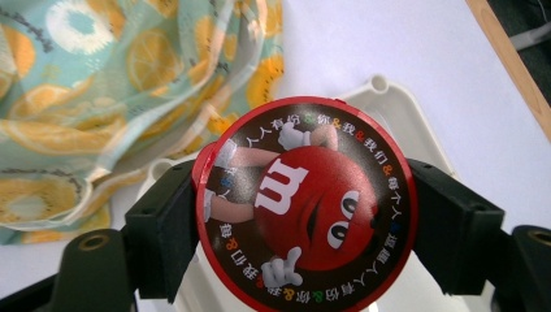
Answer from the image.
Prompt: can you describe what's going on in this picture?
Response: a black gripper is holding a round container with a red m&m's character on its lid, above a white tray. to the left there's a see-through, fruit-patterned bag or cloth, and everything sits over a pale tabletop.

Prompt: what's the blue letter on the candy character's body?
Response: the letter is white, not blue

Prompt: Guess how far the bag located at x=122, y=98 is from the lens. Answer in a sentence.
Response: The bag located at x=122, y=98 sits 0.176 meters from the camera.

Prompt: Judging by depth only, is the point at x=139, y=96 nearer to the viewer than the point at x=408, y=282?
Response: Yes

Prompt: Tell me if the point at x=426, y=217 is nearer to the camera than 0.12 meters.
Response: Yes

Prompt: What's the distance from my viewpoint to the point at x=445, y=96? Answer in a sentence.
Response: From the lens, the point at x=445, y=96 is about 0.273 meters away.

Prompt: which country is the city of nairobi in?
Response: kenya

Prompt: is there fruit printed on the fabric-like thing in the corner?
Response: yes, it has orange or lemon slices printed on it.

